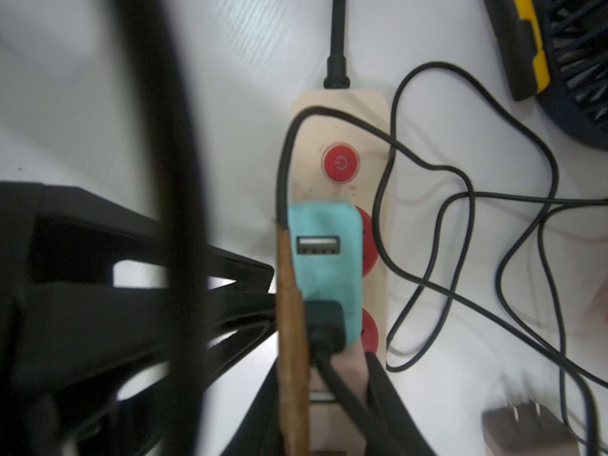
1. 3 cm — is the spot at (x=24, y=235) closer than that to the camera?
no
